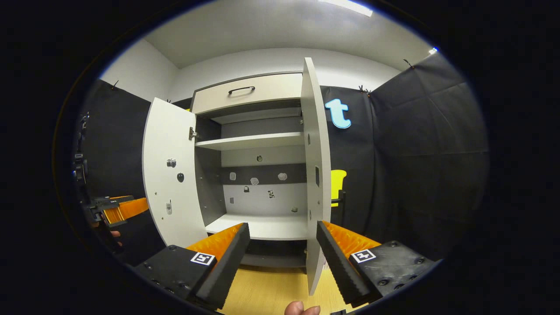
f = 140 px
the surface at x=333, y=219 camera distance:
86.3 cm
camera range to the surface at x=241, y=106:
46.4 cm
depth to the surface at x=353, y=239:
8.7 cm
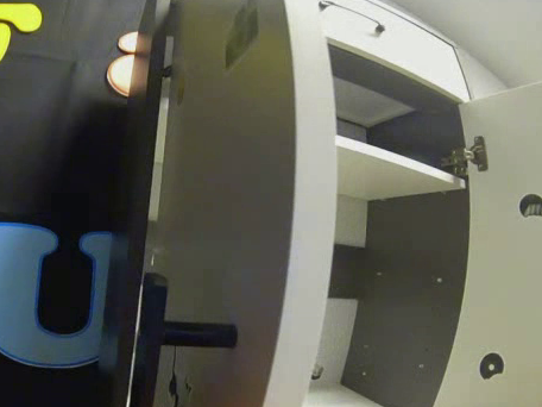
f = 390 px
the surface at x=290, y=339 camera distance:
10.4 cm
camera range to the surface at x=303, y=36:
12.1 cm
depth to the surface at x=219, y=136:
17.1 cm
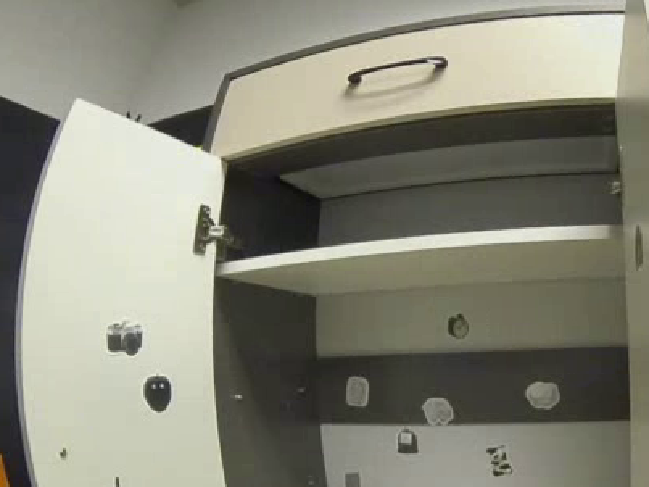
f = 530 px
the surface at x=601, y=68 camera distance:
42.5 cm
camera range to the surface at x=269, y=65:
58.3 cm
depth to the surface at x=604, y=187:
64.2 cm
